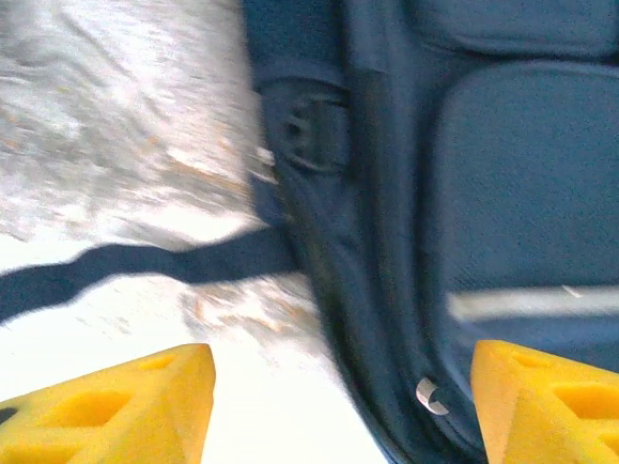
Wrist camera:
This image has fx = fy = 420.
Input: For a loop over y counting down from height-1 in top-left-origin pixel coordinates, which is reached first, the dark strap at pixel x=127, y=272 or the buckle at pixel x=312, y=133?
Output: the dark strap
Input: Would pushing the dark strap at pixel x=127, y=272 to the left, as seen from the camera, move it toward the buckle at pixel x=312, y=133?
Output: no
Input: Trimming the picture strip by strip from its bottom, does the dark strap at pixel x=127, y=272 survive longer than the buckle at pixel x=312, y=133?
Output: no
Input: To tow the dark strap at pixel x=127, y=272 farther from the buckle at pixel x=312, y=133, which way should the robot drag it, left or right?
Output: left
